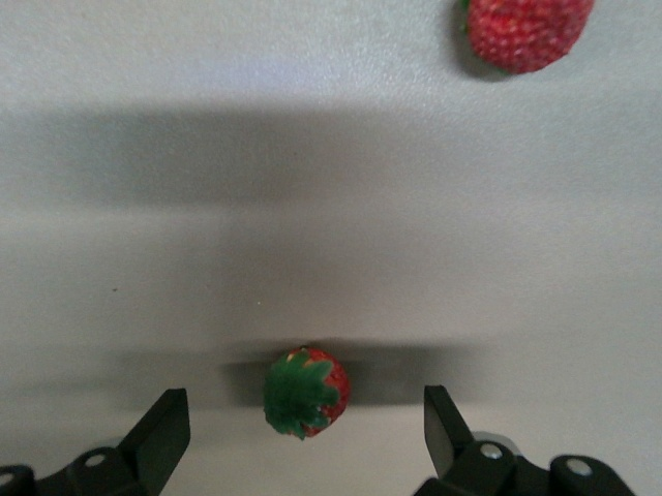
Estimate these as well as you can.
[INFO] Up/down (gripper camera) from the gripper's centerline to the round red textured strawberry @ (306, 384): Up
